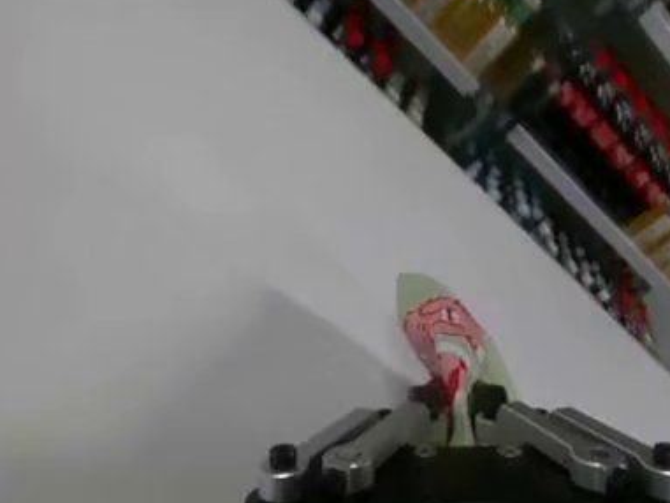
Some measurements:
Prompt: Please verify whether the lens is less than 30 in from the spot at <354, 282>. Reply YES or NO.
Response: YES

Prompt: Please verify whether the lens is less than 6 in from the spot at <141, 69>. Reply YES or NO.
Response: NO

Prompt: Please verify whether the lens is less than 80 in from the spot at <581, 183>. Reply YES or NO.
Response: YES

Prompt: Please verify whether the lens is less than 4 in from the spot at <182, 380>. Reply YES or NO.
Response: NO

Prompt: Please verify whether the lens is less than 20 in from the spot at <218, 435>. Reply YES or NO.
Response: YES

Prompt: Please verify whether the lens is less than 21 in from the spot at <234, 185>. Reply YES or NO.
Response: YES

